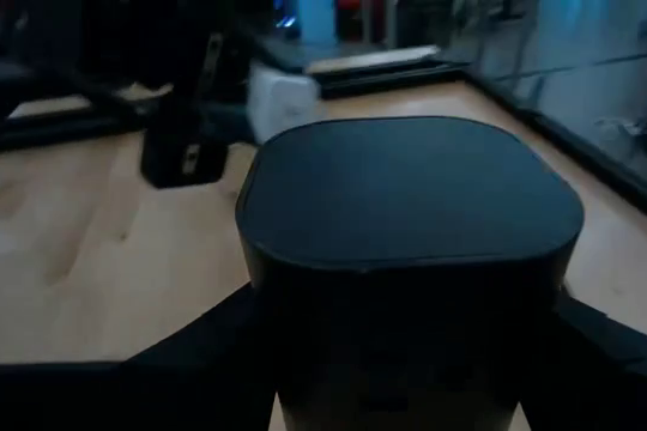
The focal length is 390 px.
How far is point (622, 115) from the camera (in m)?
2.433
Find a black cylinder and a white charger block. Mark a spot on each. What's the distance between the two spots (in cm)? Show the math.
Black cylinder: pixel (410, 217), depth ≈ 6.5 cm
White charger block: pixel (284, 95), depth ≈ 19.9 cm
Offset across the image ≈ 7.7 cm
Depth offset = 19.9 - 6.5 = 13.4 cm
Total distance = sqrt(offset across the image^2 + depth offset^2) = sqrt(7.7^2 + 13.4^2) = 15.5 cm
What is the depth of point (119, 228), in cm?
38.2
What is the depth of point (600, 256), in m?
0.324
